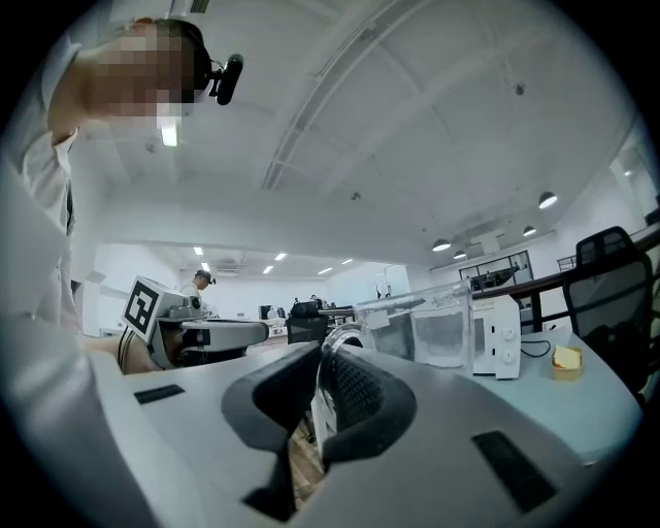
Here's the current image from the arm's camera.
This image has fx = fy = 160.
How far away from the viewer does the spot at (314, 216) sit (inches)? 124.2 in
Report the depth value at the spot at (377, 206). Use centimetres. 380.1 cm
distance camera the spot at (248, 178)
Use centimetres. 238.6 cm
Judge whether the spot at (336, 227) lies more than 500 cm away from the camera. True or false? False
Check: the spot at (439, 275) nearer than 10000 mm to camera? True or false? True
